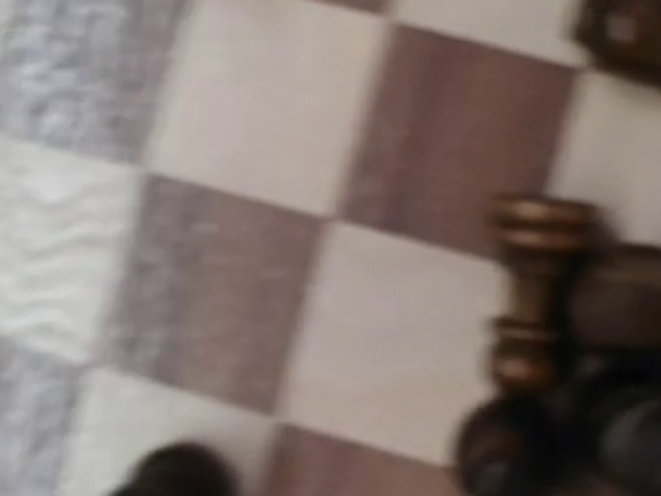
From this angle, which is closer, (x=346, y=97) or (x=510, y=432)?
(x=510, y=432)

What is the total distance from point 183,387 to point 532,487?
5.7cm

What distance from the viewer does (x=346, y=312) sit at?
146mm

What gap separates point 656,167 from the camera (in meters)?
0.14

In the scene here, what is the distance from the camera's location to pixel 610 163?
0.14m

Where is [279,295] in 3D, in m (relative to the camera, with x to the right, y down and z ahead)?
(-0.008, 0.007, 0.147)

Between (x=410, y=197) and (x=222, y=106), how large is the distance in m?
0.03

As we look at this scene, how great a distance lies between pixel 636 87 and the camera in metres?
0.14

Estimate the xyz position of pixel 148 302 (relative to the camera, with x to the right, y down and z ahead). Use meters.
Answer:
(-0.027, 0.008, 0.150)

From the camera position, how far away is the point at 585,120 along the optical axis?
0.467 feet

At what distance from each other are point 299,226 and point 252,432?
0.03 meters

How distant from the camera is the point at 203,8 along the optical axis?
0.493ft

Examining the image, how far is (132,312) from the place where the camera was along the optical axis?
5.90 inches

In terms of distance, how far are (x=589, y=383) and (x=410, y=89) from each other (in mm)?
50

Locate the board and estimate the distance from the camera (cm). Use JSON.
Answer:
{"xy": [261, 91], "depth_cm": 14.9}

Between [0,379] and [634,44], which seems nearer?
[634,44]

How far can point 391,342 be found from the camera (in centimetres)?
14.5
